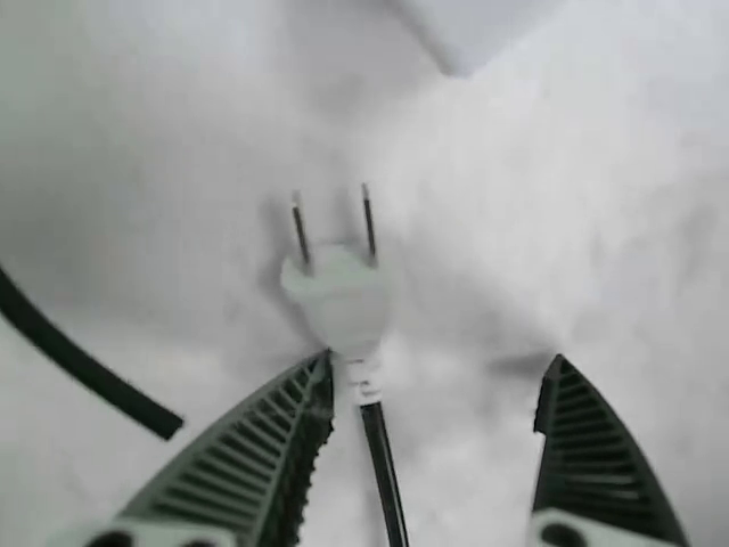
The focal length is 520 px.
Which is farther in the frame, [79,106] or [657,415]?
[657,415]

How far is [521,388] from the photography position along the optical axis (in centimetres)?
13.5

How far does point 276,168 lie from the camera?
105mm

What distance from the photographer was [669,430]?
14.1 centimetres

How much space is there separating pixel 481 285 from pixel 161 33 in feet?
0.273

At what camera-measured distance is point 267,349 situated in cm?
12.5

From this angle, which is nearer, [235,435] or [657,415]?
[235,435]

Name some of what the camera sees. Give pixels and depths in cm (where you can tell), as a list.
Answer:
- loose black lead [85,369]
- white block [473,27]
- white two-prong plug [340,294]: 11.6 cm

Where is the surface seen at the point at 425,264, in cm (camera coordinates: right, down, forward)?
(1.6, -0.1, 11.7)

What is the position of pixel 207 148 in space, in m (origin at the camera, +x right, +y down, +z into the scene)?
(-0.029, -0.024, 0.102)

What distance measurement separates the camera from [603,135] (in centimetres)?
10.5

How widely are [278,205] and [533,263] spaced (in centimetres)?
5.8

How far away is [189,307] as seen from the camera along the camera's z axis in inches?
4.67

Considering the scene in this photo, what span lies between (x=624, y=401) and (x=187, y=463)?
0.111m

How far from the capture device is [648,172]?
108 millimetres

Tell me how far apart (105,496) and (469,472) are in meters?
0.105

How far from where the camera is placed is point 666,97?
3.99 inches
